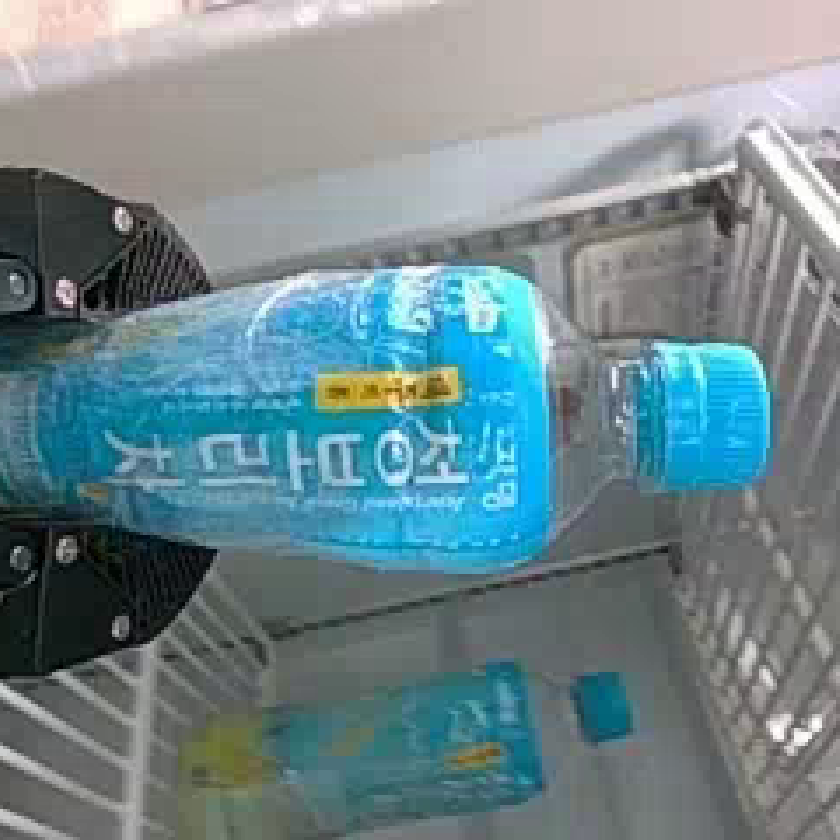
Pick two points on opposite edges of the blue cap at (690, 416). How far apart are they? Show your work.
Real span ≈ 2.0 cm
Edges: (638, 416), (768, 416)
Span in the image = 768 - 638 = 130 px
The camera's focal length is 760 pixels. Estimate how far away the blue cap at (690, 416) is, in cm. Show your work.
Depth = focal length · real span / span in the image = 760 · 2.0 / 130 = 11.7 cm
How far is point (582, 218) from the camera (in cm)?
29.7
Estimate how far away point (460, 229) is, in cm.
29.2
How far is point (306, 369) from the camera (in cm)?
11.1
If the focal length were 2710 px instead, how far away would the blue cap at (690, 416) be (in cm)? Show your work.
Depth = focal length · real span / span in the image = 2710 · 2.0 / 130 = 41.7 cm
